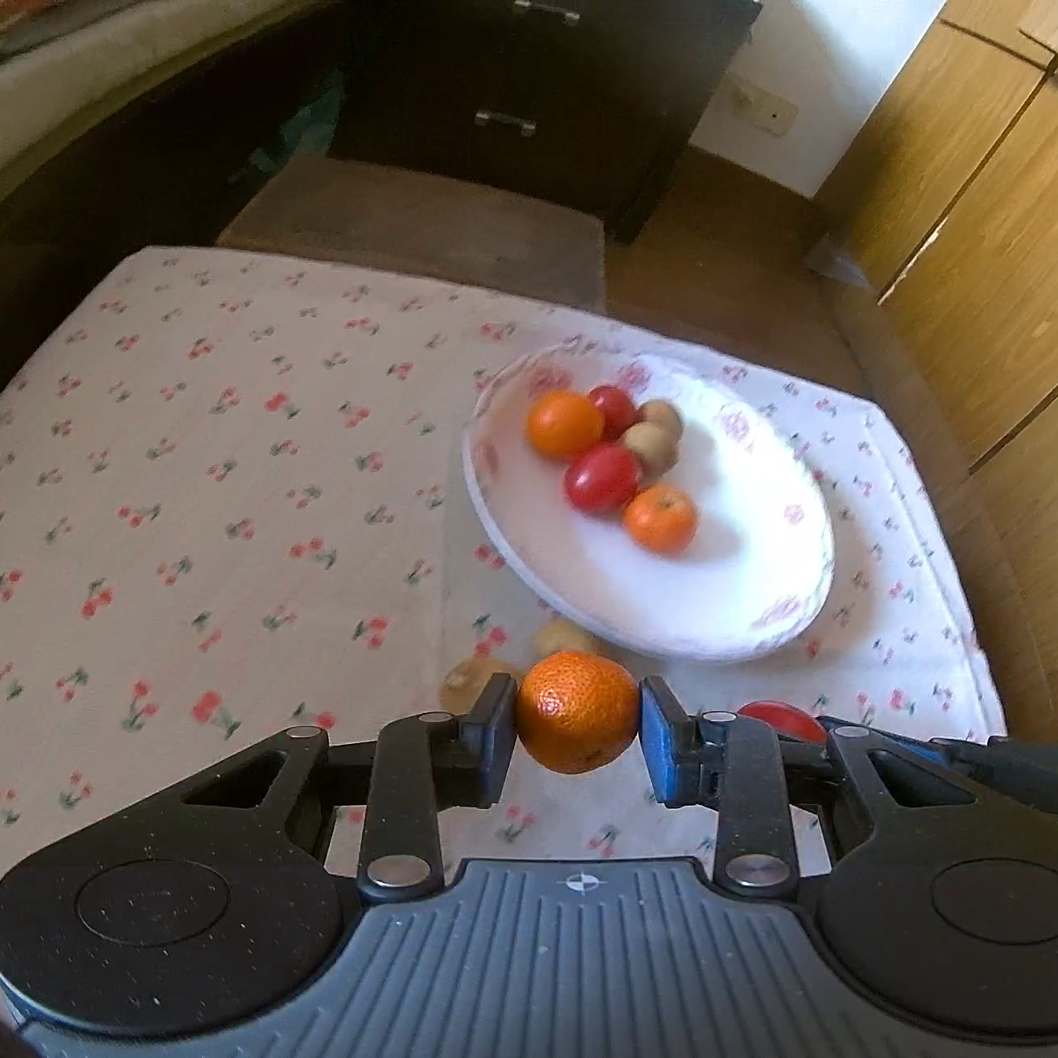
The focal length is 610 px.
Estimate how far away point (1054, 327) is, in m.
0.615
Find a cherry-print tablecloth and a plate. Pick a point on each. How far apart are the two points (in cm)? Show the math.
Cherry-print tablecloth: at (177, 505), depth ≈ 21.7 cm
Plate: at (746, 603), depth ≈ 28.0 cm
Offset across the image ≈ 25.3 cm
Depth offset = 28.0 - 21.7 = 6.3 cm
Distance = sqrt(offset across the image^2 + depth offset^2) = sqrt(25.3^2 + 6.3^2) = 26.1 cm
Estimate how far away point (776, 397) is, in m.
0.404
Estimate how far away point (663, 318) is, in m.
0.885
